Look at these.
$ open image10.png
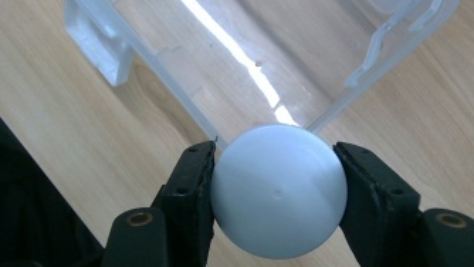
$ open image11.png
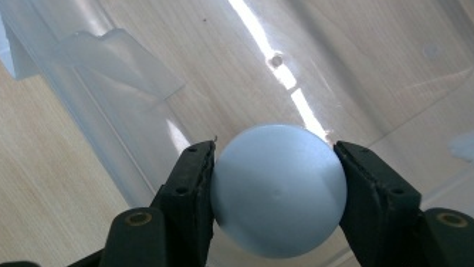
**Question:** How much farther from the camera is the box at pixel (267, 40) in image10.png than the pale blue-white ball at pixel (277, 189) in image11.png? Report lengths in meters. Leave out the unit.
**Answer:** 0.211

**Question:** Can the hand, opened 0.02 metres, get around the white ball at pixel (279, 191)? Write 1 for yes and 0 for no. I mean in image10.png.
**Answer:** 0

